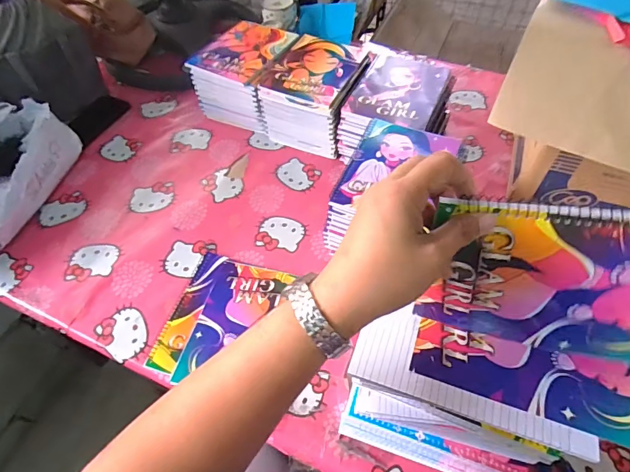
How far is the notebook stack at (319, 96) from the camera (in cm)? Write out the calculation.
Edge pixels: (324, 39), (287, 146)
Real span ≈ 23.2 cm
Span in the image = √((324 - 287)² + (146 - 39)²) = 113 px
Focal length ≈ 420 px
Depth = focal length × real span / span in the image = 420 × 23.2 / 113 = 86.2 cm
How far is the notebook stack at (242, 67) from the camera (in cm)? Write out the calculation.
Edge pixels: (253, 22), (219, 122)
Real span ≈ 23.1 cm
Span in the image = √((253 - 219)² + (122 - 22)²) = 106 px
Depth = focal length × real span / span in the image = 420 × 23.1 / 106 = 91.5 cm
